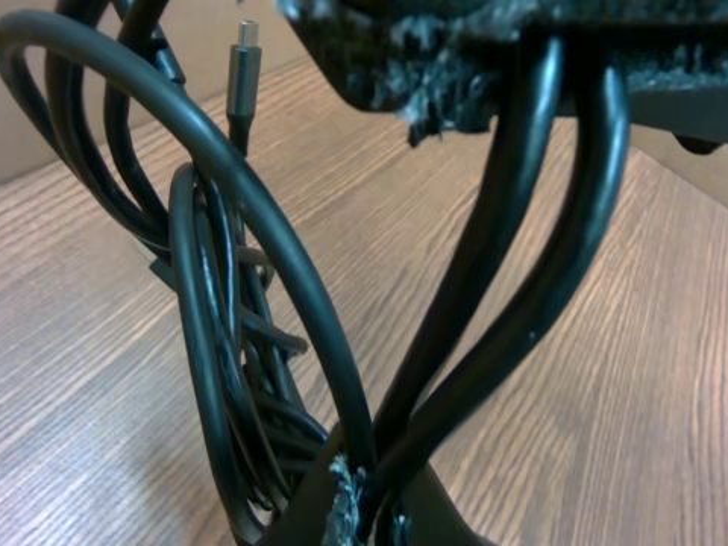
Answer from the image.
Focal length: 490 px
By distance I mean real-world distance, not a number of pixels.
pixel (x=373, y=355) → pixel (x=231, y=342) length:
10.1 inches
dist pixel (x=334, y=134) to pixel (x=490, y=455):
13.4 inches
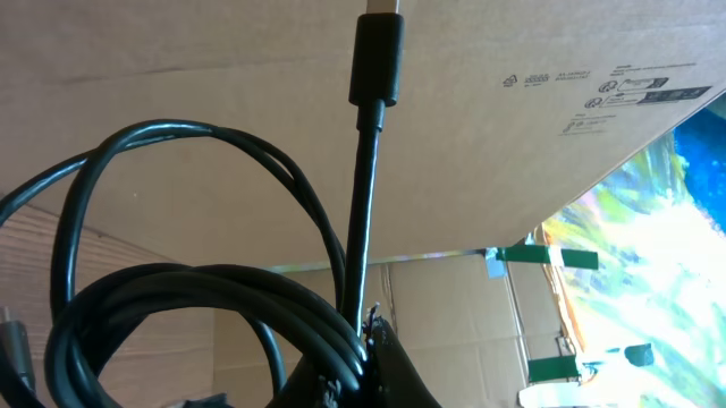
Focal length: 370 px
pixel (x=391, y=19) → pixel (x=220, y=385) length:
37.9 inches
dist pixel (x=540, y=121) to pixel (x=410, y=36):
7.9 inches
